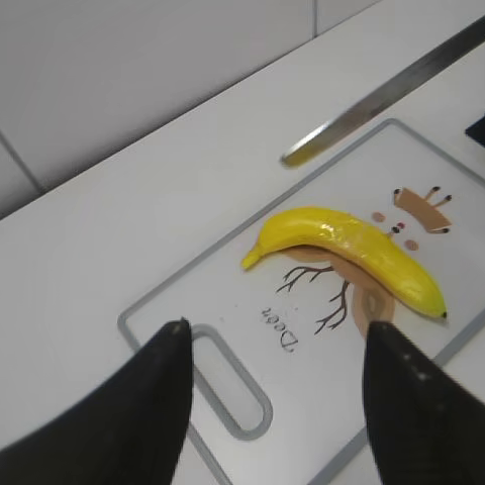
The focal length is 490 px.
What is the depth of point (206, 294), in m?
0.473
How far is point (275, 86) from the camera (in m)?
0.622
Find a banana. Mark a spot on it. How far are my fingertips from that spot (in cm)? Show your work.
Where the fingertips would meet: at (277, 362), depth ≈ 12.0 cm
Banana: at (336, 231), depth ≈ 45.6 cm
Forward = object depth - fingertip depth = 45.6 - 12.0 = 33.6 cm
Right of the fingertips ≈ 6.1 cm
Down from the fingertips ≈ -2.9 cm
Distance = √(forward² + right² + down²) = √(33.6² + 6.1² + (-2.9)²) = 34.3 cm
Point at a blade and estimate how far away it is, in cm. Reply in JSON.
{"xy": [473, 35], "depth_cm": 62.9}
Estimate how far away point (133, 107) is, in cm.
57.9
